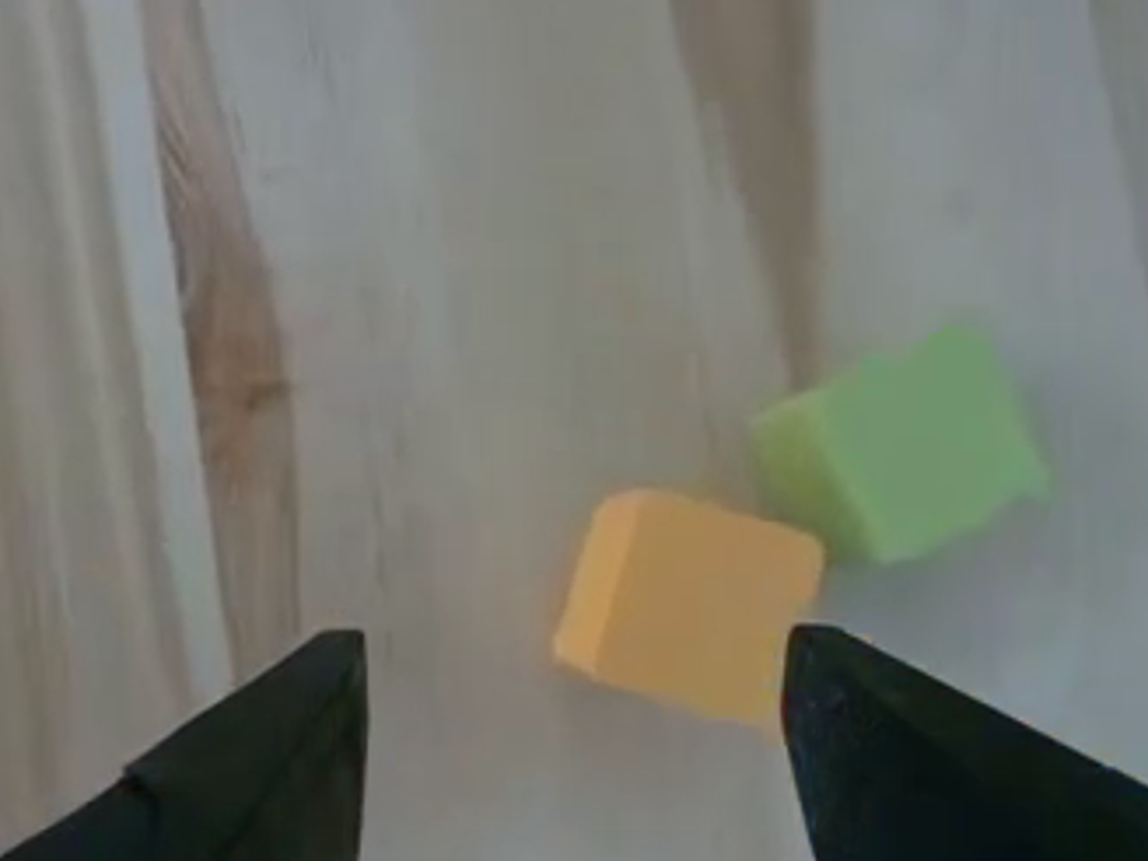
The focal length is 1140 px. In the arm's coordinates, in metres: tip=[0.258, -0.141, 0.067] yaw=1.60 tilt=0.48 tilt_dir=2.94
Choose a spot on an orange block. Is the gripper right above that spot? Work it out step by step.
Orange block: at (684, 607)
Where the gripper would land: (492, 662)
Gap right in the image ≈ 0.024 m
Gap up in the image ≈ 0.008 m
Image right, in the arm's axes = (cos(yaw), sin(yaw)) = (cos(1.60), sin(1.60)) = (-0.029, 1.000)
Image up, in the arm's axes = (-sin(yaw), cos(yaw)) = (-1.000, -0.029)
Move = gap right * image right + gap up * image up = 0.024 * (-0.029, 1.000) + 0.008 * (-1.000, -0.029) = (-0.009, 0.024) m
New position = tip + move = (0.258, -0.141) + (-0.009, 0.024) = (0.249, -0.117) m
Length of the move = sqrt((-0.009)^2 + 0.024^2) = 0.026 m
Lined up (within 0.02 m)? 0.026 >= 0.02, so no
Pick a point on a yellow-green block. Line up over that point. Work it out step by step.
Yellow-green block: at (897, 435)
Where the gripper would land: (492, 662)
Gap right in the image ≈ 0.057 m
Gap up in the image ≈ 0.033 m
Image right, in the arm's axes = (cos(yaw), sin(yaw)) = (cos(1.60), sin(1.60)) = (-0.029, 1.000)
Image up, in the arm's axes = (-sin(yaw), cos(yaw)) = (-1.000, -0.029)
Move = gap right * image right + gap up * image up = 0.057 * (-0.029, 1.000) + 0.033 * (-1.000, -0.029) = (-0.035, 0.056) m
New position = tip + move = (0.258, -0.141) + (-0.035, 0.056) = (0.223, -0.085) m
Length of the move = sqrt((-0.035)^2 + 0.056^2) = 0.066 m
Lined up to begin with (within 0.02 m)? 0.066 >= 0.02, so no
